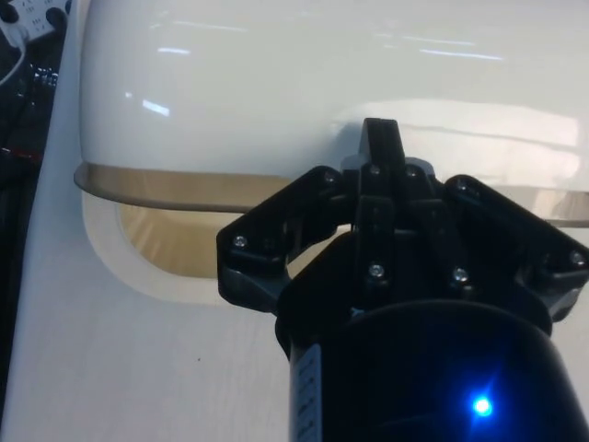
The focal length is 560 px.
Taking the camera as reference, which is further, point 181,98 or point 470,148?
point 470,148

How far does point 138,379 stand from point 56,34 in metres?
0.879

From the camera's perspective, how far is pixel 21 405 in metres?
0.577

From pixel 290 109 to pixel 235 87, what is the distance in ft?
0.093

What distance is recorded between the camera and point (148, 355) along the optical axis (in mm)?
575

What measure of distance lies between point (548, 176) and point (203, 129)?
0.177 metres

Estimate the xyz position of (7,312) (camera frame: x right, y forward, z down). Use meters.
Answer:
(-0.597, 1.171, 0.169)

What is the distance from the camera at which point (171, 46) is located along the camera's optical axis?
0.243 metres

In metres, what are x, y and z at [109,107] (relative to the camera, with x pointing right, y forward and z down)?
(-0.084, 0.255, -0.056)

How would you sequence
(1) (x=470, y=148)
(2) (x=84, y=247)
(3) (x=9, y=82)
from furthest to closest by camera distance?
(3) (x=9, y=82) > (2) (x=84, y=247) > (1) (x=470, y=148)

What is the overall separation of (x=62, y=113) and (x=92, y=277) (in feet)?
0.515

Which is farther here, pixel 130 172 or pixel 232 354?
pixel 232 354

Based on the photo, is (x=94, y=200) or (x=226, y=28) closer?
(x=226, y=28)

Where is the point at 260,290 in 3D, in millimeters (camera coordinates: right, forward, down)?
(-10, 156, 17)

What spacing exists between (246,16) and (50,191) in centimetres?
34.9

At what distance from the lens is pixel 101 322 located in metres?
0.560

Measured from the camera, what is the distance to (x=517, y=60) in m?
0.256

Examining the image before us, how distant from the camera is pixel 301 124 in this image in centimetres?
26.7

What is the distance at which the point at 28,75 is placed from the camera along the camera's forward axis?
1.193m

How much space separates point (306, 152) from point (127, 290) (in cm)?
34.4

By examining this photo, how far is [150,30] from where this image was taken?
242 mm

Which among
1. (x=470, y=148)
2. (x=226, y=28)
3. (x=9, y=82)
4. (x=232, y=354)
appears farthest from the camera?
(x=9, y=82)

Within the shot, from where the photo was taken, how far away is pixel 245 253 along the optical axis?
155mm
